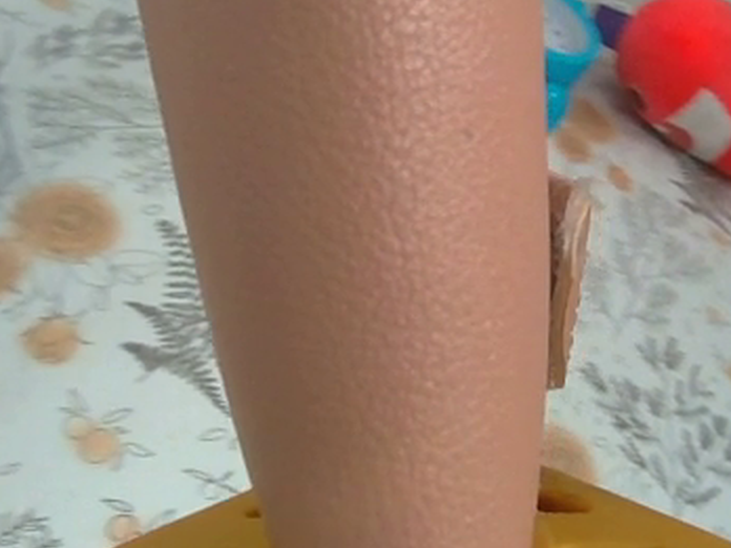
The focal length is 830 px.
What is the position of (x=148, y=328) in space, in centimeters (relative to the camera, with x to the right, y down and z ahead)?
(-8.4, 2.1, 33.0)

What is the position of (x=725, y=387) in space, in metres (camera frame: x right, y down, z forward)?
(0.201, 0.063, 0.457)

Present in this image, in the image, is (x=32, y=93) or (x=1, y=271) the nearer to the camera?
(x=1, y=271)

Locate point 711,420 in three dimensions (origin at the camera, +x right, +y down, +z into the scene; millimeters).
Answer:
(182, 77, 435)

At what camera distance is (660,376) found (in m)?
0.438

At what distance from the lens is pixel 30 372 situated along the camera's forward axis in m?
0.300

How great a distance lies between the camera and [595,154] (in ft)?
1.782

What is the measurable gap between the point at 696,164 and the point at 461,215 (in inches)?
23.72

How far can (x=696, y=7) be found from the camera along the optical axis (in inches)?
21.16

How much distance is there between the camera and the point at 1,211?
0.332 m

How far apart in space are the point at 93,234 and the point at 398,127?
32.1 cm

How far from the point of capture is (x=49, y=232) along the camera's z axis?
33.6cm

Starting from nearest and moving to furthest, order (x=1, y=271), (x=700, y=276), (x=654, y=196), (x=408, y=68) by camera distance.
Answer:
(x=408, y=68) < (x=1, y=271) < (x=700, y=276) < (x=654, y=196)

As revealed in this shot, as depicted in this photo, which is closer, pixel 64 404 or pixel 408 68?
pixel 408 68

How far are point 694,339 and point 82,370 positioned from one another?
333 millimetres

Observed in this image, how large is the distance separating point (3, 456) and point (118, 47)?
219 millimetres

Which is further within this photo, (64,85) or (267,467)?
(64,85)

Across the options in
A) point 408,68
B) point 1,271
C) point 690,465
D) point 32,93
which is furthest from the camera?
point 690,465

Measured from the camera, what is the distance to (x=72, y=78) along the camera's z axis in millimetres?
389

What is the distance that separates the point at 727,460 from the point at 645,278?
11.4 centimetres

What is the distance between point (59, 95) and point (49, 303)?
11.3 centimetres

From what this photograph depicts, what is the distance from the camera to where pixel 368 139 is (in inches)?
1.73

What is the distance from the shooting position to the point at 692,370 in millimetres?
453
